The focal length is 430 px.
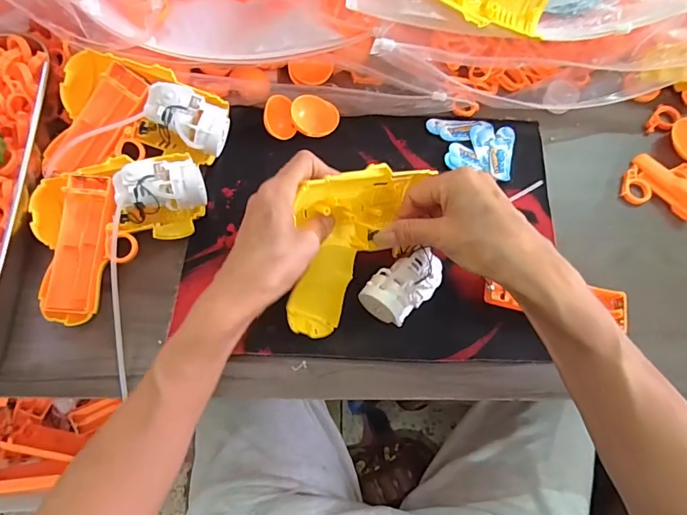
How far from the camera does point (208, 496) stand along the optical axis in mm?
412

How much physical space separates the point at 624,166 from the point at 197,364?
0.42 meters

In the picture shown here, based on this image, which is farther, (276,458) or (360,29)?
(276,458)

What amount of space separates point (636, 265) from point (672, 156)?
0.371 feet

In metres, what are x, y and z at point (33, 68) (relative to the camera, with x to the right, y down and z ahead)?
(-0.262, -0.160, 0.352)

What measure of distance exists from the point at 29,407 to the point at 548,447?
591 millimetres

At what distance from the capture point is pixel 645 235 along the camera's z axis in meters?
0.40

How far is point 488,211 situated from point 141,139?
290 millimetres

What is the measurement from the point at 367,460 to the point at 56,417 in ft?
1.33

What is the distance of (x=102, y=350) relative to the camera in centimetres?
32.8

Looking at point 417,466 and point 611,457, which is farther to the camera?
point 417,466

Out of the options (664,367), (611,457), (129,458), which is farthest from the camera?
(664,367)

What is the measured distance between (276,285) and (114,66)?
9.48 inches

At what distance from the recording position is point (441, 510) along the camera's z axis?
16.36 inches

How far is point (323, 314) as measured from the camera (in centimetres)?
34.5

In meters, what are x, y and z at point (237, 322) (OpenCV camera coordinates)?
(-0.066, 0.040, 0.260)

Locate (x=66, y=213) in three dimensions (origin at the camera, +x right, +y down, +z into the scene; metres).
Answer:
(-0.224, -0.036, 0.337)

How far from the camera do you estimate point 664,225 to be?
0.40 metres

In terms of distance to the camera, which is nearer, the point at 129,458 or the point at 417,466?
the point at 129,458

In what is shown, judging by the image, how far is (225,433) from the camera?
0.42 metres

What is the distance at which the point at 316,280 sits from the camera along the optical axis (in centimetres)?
34.6

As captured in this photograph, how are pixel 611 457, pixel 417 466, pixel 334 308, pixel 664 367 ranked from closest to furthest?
pixel 611 457, pixel 334 308, pixel 664 367, pixel 417 466

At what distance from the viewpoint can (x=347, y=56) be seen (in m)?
0.41
